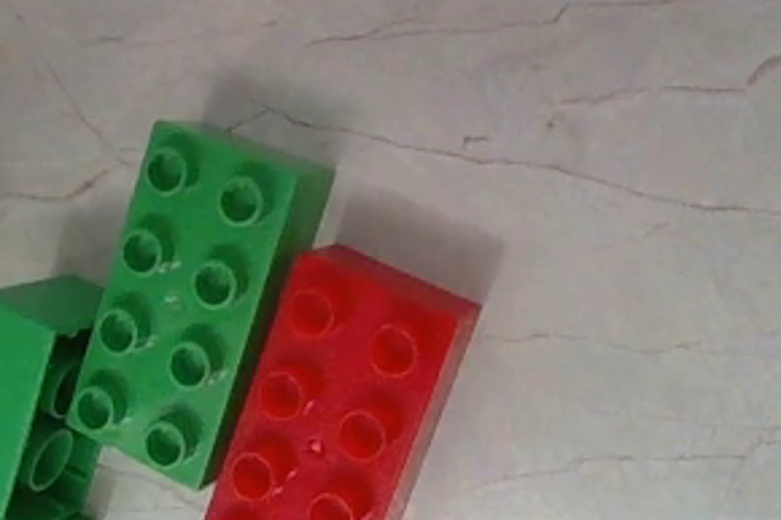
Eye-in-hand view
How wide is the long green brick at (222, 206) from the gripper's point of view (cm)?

3.2

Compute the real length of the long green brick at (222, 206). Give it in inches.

2.5

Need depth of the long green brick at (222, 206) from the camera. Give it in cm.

19.3

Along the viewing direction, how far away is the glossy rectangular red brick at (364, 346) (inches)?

7.3

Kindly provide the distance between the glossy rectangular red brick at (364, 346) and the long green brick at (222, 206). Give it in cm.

3.6

